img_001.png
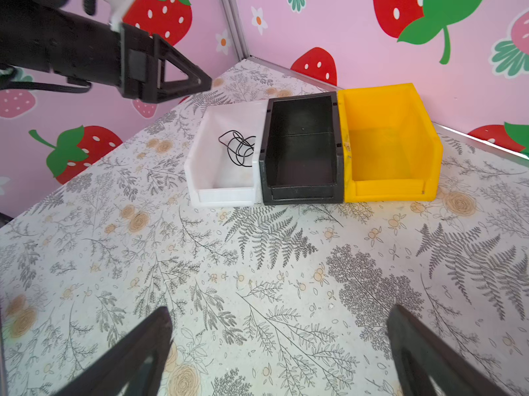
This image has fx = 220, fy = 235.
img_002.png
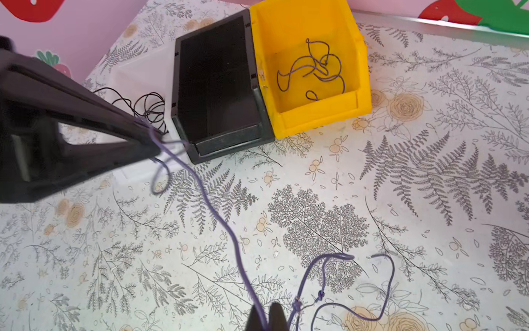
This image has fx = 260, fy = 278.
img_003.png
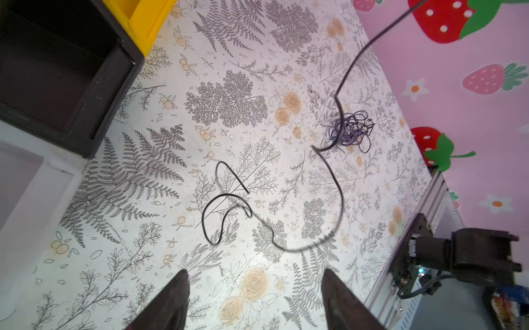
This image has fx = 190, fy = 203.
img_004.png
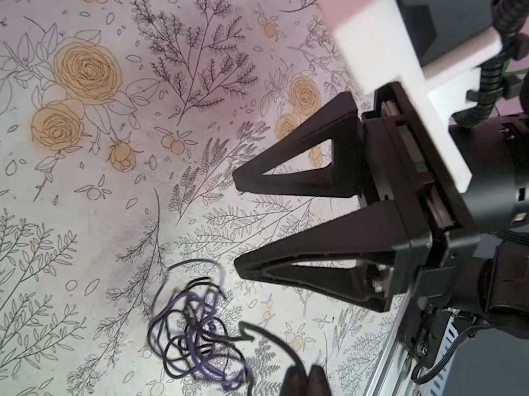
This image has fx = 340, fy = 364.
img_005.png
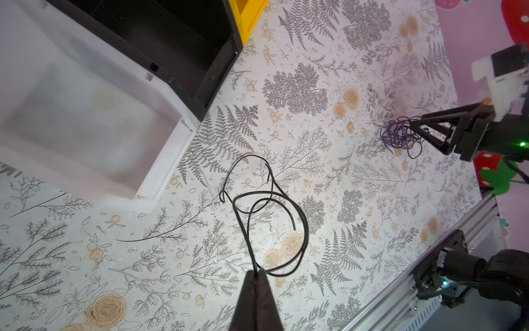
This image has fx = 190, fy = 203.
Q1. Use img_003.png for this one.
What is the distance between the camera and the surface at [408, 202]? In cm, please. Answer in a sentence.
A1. I'd estimate 47.3 cm.

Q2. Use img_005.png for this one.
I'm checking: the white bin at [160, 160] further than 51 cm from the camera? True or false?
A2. false

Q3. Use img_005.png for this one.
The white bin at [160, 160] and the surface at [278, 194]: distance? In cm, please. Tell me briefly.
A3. Just about 18.1 cm.

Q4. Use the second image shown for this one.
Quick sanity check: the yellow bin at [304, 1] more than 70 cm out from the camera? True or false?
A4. false

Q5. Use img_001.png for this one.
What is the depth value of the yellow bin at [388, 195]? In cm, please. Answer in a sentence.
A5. It's about 29.9 cm away.

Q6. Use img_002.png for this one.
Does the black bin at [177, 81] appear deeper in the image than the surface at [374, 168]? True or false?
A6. true

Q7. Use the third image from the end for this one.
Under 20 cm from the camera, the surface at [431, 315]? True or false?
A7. false

